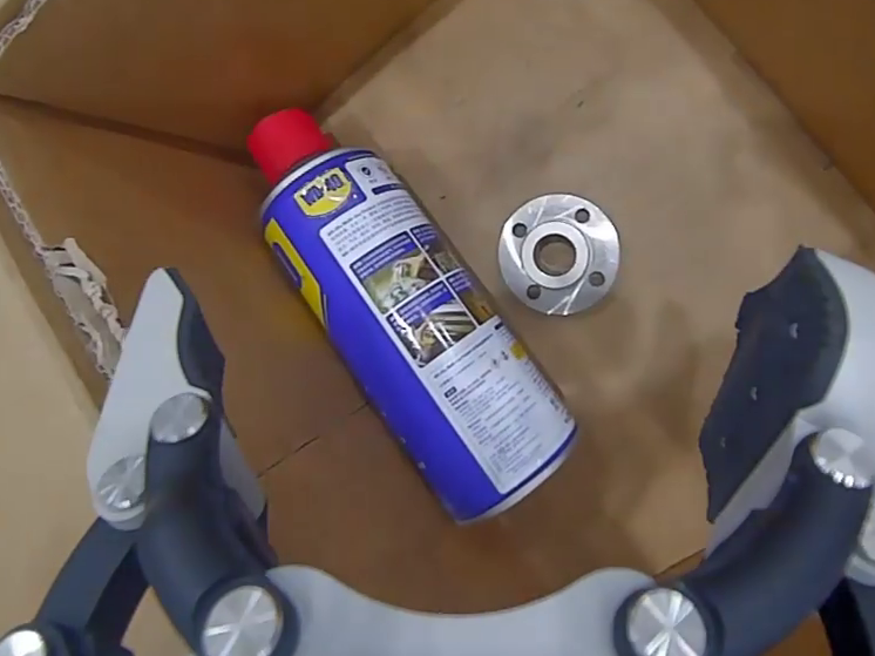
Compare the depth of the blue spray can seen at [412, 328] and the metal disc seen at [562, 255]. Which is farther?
the metal disc
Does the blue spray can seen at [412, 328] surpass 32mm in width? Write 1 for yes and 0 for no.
1
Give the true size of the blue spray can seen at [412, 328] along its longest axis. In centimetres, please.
19.3cm
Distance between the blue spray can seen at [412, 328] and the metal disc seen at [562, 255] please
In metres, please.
0.085m
